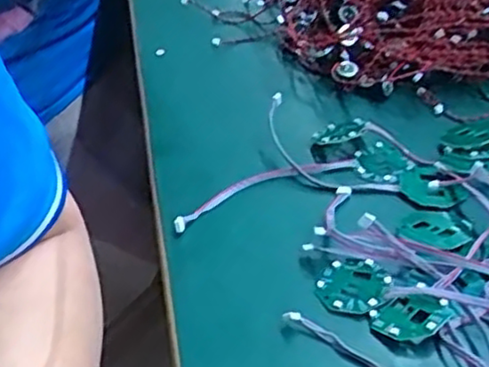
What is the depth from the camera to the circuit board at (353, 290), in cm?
33.1
